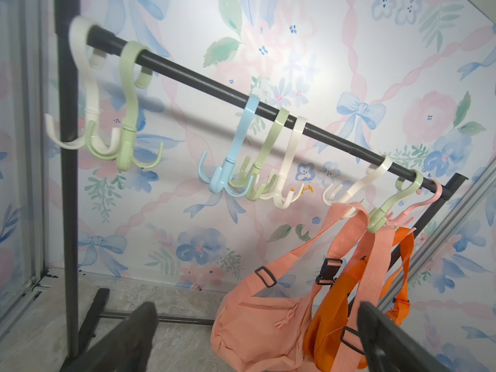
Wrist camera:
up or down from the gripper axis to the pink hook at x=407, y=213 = down
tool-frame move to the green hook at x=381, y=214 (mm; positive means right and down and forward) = +234, +127, +271
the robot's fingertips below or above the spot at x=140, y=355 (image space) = above
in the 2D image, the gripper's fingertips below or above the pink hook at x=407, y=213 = below
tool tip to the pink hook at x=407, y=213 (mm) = 443
